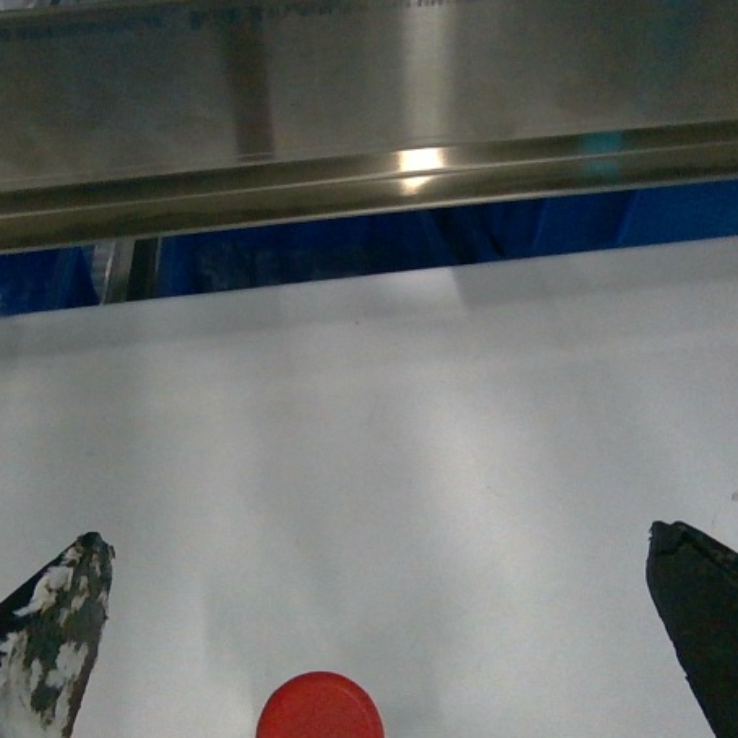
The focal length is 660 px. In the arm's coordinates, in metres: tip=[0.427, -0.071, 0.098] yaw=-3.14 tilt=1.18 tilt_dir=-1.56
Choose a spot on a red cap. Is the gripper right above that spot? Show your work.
Red cap: pixel (321, 729)
Spot straight below the gripper: (368, 713)
Offset right in the image ≈ -0.014 m
Offset up in the image ≈ -0.004 m
Image right, in the arm's axes = (cos(yaw), sin(yaw)) = (cos(-3.14), sin(-3.14)) = (-1.000, -0.002)
Image up, in the arm's axes = (-sin(yaw), cos(yaw)) = (0.002, -1.000)
Move = offset right · image right + offset up · image up = -0.014 · (-1.000, -0.002) + (-0.004) · (0.002, -1.000) = (0.014, 0.004) m
Goal = tip + move = (0.427, -0.071) + (0.014, 0.004) = (0.441, -0.067) m
Distance to move = √(0.014² + 0.004²) = 0.015 m
Lined up (within 0.02 m)? 0.015 < 0.02, so yes
